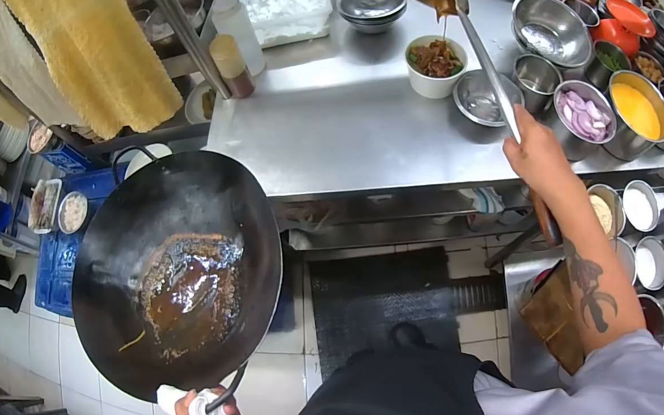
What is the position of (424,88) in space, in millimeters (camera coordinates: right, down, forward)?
(197, -257, 707)

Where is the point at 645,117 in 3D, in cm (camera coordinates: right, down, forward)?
(71.8, -20.0, 54.6)

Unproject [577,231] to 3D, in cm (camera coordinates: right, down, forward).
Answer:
(28.3, 3.2, 33.5)

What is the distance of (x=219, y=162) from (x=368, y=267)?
98.5 centimetres

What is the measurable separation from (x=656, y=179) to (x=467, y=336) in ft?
3.264

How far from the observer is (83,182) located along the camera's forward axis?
47.31 inches

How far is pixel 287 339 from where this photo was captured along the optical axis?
1364 millimetres

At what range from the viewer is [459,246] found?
55.36 inches

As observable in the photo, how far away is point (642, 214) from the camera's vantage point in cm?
57.4

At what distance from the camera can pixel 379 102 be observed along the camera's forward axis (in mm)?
790

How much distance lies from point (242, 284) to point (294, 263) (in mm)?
910

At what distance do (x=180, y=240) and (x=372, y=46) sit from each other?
664 millimetres

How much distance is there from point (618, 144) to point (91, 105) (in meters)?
1.299

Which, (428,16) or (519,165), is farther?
(428,16)

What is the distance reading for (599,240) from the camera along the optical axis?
32.4cm

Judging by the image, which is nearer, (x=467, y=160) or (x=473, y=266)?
(x=467, y=160)

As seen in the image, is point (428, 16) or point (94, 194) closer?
point (428, 16)

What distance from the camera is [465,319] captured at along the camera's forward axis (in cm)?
130.7

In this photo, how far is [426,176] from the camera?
71.0 cm

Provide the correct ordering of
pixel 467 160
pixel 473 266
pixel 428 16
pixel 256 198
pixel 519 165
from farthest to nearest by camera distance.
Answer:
pixel 473 266 > pixel 428 16 > pixel 467 160 > pixel 256 198 > pixel 519 165

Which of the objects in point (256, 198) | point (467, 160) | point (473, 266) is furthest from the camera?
point (473, 266)

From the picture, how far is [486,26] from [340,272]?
1097 mm

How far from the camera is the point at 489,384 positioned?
0.346 metres
